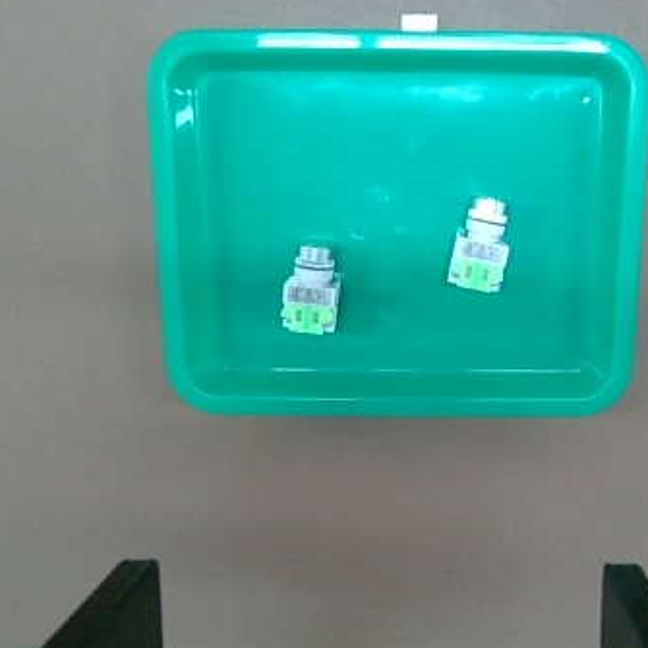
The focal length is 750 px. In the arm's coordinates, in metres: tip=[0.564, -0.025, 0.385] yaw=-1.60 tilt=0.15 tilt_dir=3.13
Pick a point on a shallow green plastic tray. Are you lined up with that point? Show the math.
Shallow green plastic tray: at (358, 142)
Where the gripper would land: (415, 256)
Offset right in the picture ≈ -0.038 m
Offset up in the picture ≈ 0.082 m
Picture right, in the arm's axes = (cos(yaw), sin(yaw)) = (cos(-1.60), sin(-1.60)) = (-0.029, -1.000)
Picture up, in the arm's axes = (-sin(yaw), cos(yaw)) = (1.000, -0.029)
Move = offset right × picture right + offset up × picture up = -0.038 × (-0.029, -1.000) + 0.082 × (1.000, -0.029) = (0.083, 0.036) m
New position = tip + move = (0.564, -0.025) + (0.083, 0.036) = (0.647, 0.011) m
Distance to move = √(0.083² + 0.036²) = 0.090 m
Lined up (within 0.02 m)? 0.090 ≥ 0.02, so no
